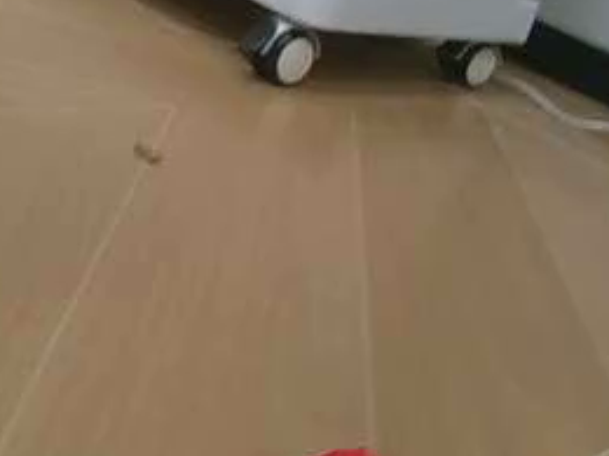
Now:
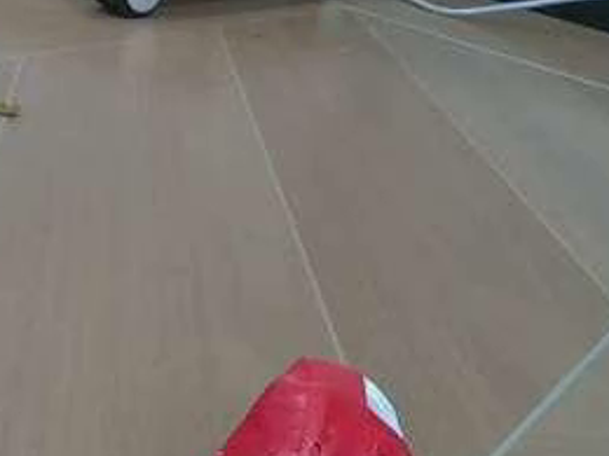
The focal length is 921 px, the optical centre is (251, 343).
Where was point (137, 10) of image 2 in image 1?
[283, 81]
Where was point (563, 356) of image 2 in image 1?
[567, 455]
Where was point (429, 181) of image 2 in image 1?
[501, 281]
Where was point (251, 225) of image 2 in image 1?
[330, 292]
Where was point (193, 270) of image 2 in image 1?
[269, 321]
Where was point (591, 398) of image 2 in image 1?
out of view
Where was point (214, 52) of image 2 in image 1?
[343, 130]
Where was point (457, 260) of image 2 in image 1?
[502, 356]
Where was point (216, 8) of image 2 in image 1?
[357, 87]
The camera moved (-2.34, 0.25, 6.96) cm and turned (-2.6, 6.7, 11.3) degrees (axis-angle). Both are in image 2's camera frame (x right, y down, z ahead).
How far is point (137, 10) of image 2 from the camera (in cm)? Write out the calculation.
Match in image 1: (283, 81)
Lens distortion: small
With the camera's turn undone = (283, 81) rotated by (2.6, -6.7, -11.3) degrees = (118, 43)
Shift in y = 43 - 10 = 33 px
Pixels from centre = 43 - 343 = -300 px
Depth = (focal length · move down - pixels from centre · move ahead) / shift = (921 · 0.25 - (-300) · 6.96) / 33 = (230.25 - (-2088)) / 33 = 2318.25 / 33 = 70.2 cm
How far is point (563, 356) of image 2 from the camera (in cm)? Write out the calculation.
Match in image 1: (567, 455)
Lens distortion: small
With the camera's turn undone = (567, 455) rotated by (2.6, -6.7, -11.3) degrees = (462, 359)
Shift in x = 462 - 563 = -101 px
Pixels from centre = 462 - 251 = 211 px
Depth = (focal length · move right - pixels from centre · move ahead) / shift = (921 · (-2.34) - 211 · 6.96) / (-101) = (-2155.14 - 1468.56) / (-101) = -3623.7 / (-101) = 35.9 cm
